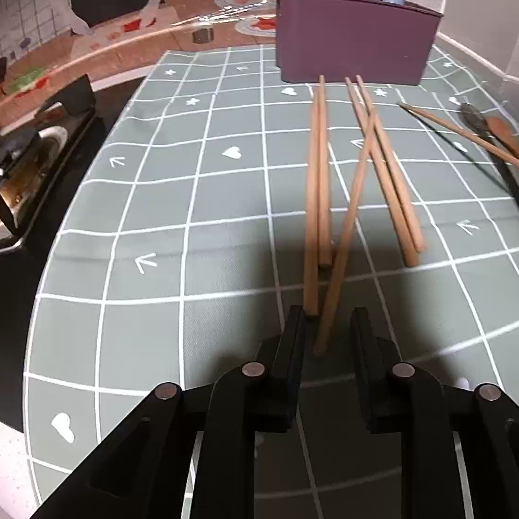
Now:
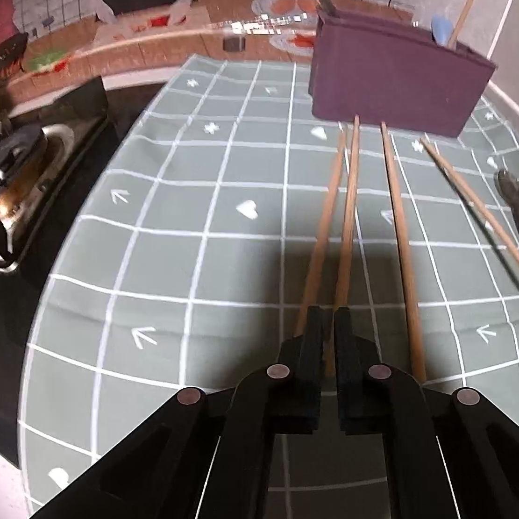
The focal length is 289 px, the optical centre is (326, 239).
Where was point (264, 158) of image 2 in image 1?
[242, 115]
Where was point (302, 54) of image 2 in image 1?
[266, 35]
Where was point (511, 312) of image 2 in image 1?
[490, 211]
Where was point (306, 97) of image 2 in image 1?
[274, 69]
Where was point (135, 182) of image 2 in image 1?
[130, 150]
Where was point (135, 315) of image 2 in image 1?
[137, 247]
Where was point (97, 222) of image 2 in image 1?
[99, 183]
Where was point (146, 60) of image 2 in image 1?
[124, 63]
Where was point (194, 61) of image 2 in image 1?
[168, 56]
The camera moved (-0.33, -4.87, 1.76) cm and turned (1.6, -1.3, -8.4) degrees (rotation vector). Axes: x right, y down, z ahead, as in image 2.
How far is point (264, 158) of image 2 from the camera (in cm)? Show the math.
In image 1: (242, 115)
Lens distortion: too large to triangulate
Depth by eye ~ 22.0 cm
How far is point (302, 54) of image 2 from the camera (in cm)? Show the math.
In image 1: (266, 35)
Lens distortion: too large to triangulate
Depth by eye ~ 34.5 cm
